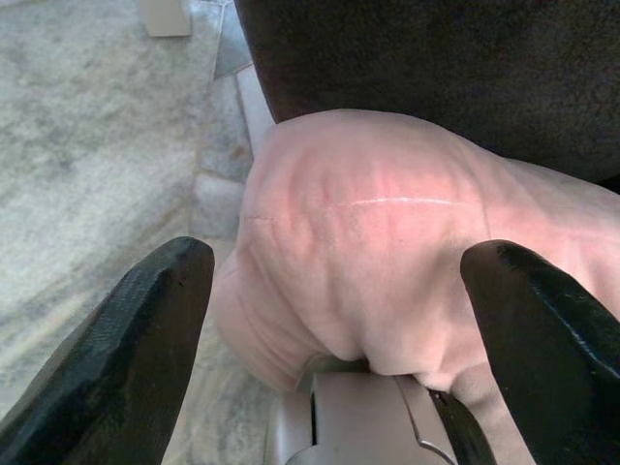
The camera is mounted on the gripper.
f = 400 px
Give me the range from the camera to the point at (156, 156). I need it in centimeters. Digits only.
44.7
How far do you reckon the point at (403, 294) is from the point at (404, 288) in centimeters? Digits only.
0.2
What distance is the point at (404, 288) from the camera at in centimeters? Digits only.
11.4
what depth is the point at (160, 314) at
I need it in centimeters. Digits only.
6.7
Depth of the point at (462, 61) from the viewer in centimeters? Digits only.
13.5
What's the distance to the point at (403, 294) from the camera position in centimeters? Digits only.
11.4
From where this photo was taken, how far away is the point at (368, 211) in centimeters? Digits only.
10.7
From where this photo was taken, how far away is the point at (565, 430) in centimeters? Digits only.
6.4
